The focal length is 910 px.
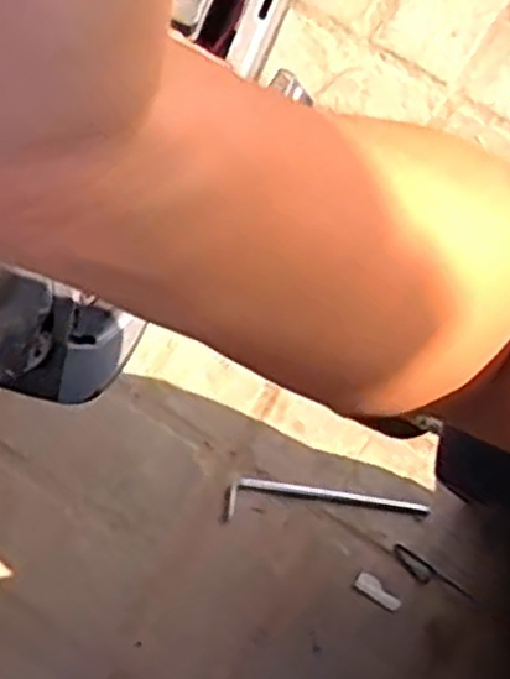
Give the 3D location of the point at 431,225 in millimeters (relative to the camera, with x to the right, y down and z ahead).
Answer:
(49, -32, 255)

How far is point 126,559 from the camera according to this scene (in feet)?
2.534

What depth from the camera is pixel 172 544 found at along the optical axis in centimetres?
77.4

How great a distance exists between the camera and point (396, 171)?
24.6cm

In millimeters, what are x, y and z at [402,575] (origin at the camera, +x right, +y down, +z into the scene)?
(122, 195, 767)

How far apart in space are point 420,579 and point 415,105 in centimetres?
42.2

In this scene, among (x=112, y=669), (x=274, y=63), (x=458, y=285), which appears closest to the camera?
(x=458, y=285)

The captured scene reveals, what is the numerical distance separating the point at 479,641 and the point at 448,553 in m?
0.072

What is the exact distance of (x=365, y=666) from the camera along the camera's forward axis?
0.761 m

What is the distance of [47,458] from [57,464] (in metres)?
0.010

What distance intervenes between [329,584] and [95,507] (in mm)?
207

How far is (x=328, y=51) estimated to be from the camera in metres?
0.847

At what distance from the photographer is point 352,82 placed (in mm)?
843

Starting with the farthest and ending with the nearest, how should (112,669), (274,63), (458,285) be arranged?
(274,63)
(112,669)
(458,285)

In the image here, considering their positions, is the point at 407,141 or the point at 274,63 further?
the point at 274,63

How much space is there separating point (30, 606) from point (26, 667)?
47 millimetres

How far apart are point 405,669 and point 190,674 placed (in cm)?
17.6

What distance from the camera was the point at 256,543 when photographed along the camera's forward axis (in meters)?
0.775

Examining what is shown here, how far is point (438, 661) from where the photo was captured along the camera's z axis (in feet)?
2.480

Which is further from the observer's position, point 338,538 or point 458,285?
point 338,538

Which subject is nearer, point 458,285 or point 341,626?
point 458,285

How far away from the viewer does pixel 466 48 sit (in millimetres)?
837

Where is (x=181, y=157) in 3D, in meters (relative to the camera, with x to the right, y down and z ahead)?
(-0.012, -0.030, 0.151)
